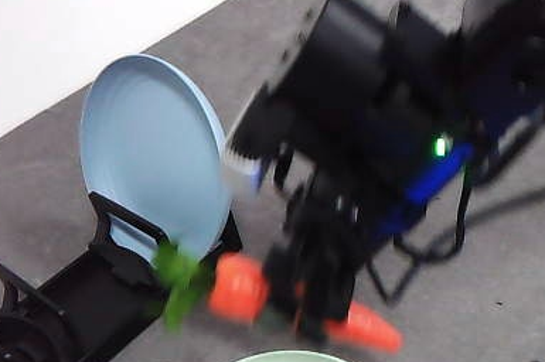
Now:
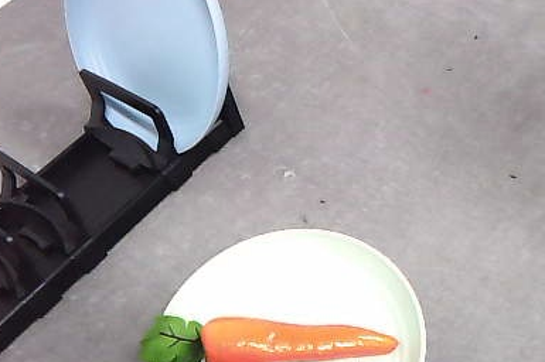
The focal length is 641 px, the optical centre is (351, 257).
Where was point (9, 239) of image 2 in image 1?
[6, 355]
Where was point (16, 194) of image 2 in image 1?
[16, 308]
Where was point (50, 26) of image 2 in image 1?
[63, 146]
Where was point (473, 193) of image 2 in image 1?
[461, 318]
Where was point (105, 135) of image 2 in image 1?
[108, 252]
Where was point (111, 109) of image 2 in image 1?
[116, 228]
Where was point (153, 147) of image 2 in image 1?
[154, 266]
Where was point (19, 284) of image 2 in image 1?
out of view
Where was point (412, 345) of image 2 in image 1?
out of view
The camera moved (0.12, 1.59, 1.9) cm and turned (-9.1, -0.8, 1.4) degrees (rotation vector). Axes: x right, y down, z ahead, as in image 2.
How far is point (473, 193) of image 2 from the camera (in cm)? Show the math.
Same point in image 1: (461, 318)
Lens distortion: small
Without the rotation = (461, 318) rotated by (9.1, 0.8, -1.4) degrees = (470, 213)
Disparity in y = 213 - 193 = 20 px
Pixels from centre = 213 - 257 = -44 px
Depth = (focal length * move down - pixels from centre * move ahead) / disparity = (641 * 1.59 - (-44) * 1.9) / 20 = (1019.19 - (-83.6)) / 20 = 1102.79 / 20 = 55.1 cm
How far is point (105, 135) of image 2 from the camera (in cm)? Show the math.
Same point in image 1: (108, 252)
Lens distortion: small
Without the rotation = (108, 252) rotated by (9.1, 0.8, -1.4) degrees = (114, 155)
Disparity in y = 155 - 135 = 20 px
Pixels from centre = 155 - 257 = -102 px
Depth = (focal length * move down - pixels from centre * move ahead) / disparity = (641 * 1.59 - (-102) * 1.9) / 20 = (1019.19 - (-193.8)) / 20 = 1212.99 / 20 = 60.6 cm
